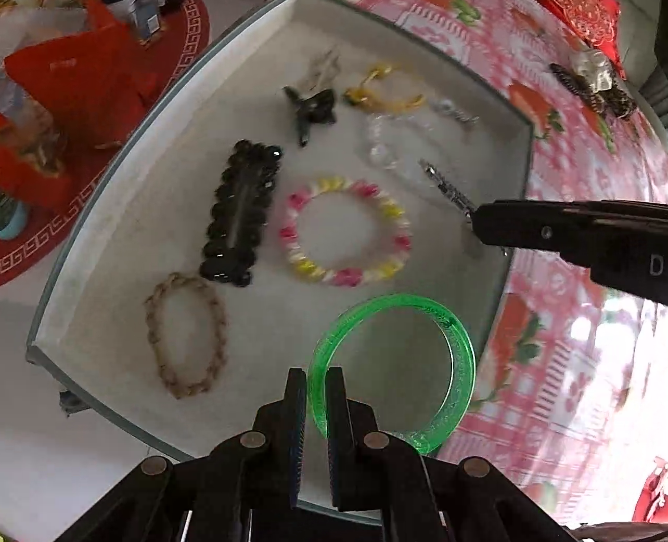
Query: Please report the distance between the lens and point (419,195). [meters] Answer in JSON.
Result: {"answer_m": 0.187}
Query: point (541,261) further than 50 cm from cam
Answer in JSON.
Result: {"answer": false}
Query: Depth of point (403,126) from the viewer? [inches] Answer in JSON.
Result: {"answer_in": 7.6}
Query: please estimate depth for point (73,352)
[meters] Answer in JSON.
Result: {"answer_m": 0.123}
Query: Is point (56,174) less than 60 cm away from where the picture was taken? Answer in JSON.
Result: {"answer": true}
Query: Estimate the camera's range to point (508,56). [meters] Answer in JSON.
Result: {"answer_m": 0.261}
